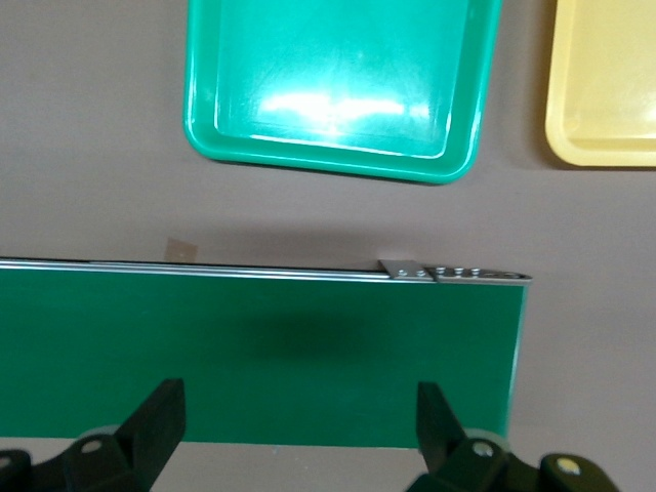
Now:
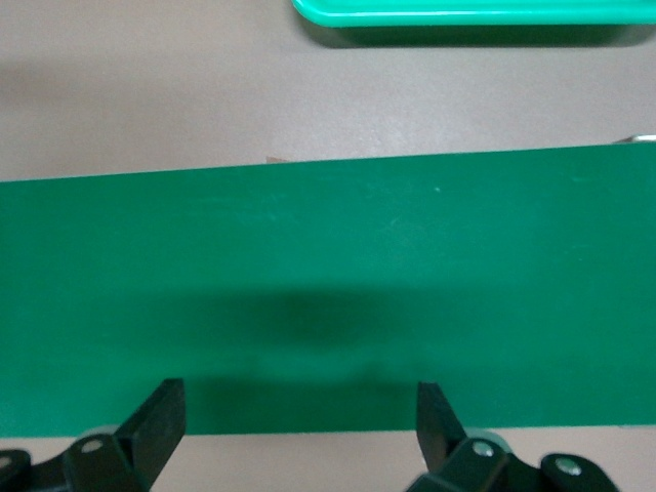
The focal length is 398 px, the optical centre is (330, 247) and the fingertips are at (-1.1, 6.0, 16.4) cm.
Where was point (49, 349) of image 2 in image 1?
out of view
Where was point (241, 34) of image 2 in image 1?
[150, 143]
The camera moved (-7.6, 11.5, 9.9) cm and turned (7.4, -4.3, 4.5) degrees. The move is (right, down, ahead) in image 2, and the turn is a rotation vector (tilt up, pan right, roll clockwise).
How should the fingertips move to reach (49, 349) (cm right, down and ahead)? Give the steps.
Same point in image 1: out of view, so can't triangulate
Estimated depth ≈ 22.6 cm
Right of the camera ≈ -16.2 cm
Down from the camera ≈ 5.8 cm
Offset = (right, down, depth) − fingertips = (-16.2, 5.8, 22.6) − (-1.1, 6.0, 16.4) = (-15.1, -0.2, 6.2) cm
If I closed now, would that point be between the fingertips? no
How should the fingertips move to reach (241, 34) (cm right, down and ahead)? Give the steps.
Same point in image 1: (150, 143)
Lens distortion: small
With the camera's turn undone = (150, 143) rotated by (-7.4, 4.3, -4.5) degrees = (183, 211)
Disparity in y = 211 − 34 = 177 px
Pixels from centre = 211 − 247 = -36 px
Depth = (focal length × move down − pixels from centre × move ahead) ÷ disparity = (398 × 11.5 − (-36) × 9.9) ÷ 177 = (4577 − (-356.4)) ÷ 177 = 4933.4 ÷ 177 = 27.9 cm
Right of the camera ≈ -6.3 cm
Down from the camera ≈ -15.1 cm
Offset = (right, down, depth) − fingertips = (-6.3, -15.1, 27.9) − (-1.1, 6.0, 16.4) = (-5.2, -21.1, 11.5) cm
If I closed now, would that point be between the fingertips? no
